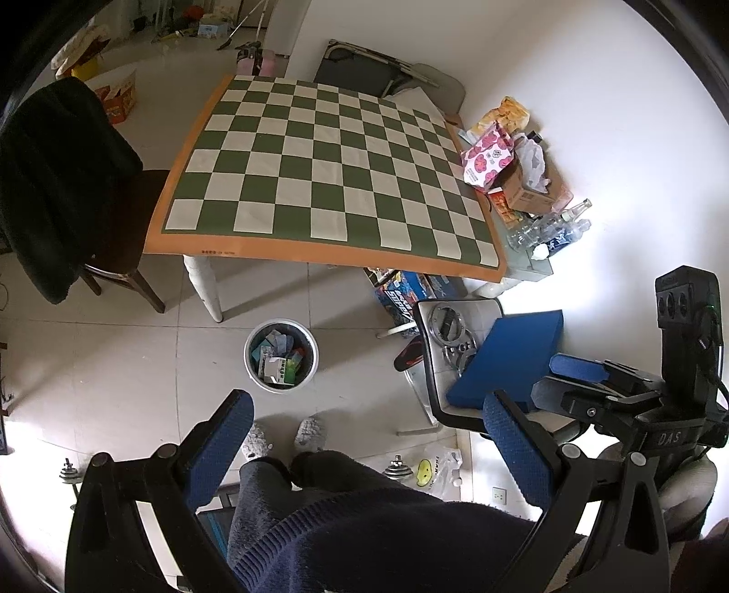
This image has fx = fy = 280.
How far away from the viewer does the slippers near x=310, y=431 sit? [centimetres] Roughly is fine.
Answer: 99 centimetres.
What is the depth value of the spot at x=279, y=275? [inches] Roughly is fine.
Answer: 48 inches.
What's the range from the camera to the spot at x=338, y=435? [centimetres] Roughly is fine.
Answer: 109 centimetres.
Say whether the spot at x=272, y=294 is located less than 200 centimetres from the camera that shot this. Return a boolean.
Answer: True
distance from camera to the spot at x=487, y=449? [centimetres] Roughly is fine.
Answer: 107 centimetres.
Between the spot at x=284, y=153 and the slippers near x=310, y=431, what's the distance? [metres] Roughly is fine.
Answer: 0.93 metres.
